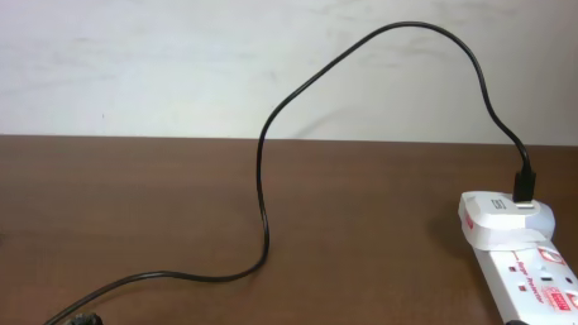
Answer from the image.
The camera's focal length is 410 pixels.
Report the depth difference of the spot at (108,125) with respect to the spot at (342,41). Answer in meters. Digits only.
Answer:
0.093
Which lies at a shorter distance from the camera: the spot at (383,79) or the spot at (348,281)?
Answer:
spot at (348,281)
the spot at (535,311) vs the spot at (15,124), which is further away
Answer:
spot at (15,124)
Checking: how far is the spot at (192,106) from my camera right now in meters? Digits only.
Answer:
0.628
Distance between the spot at (342,41) and the spot at (192,106) please
Answer in meters. Digits only.
Answer:
0.239
Could you tell me how far apart the spot at (348,281) and the spot at (383,79) really are in meters? Digits only.
Answer:
0.329
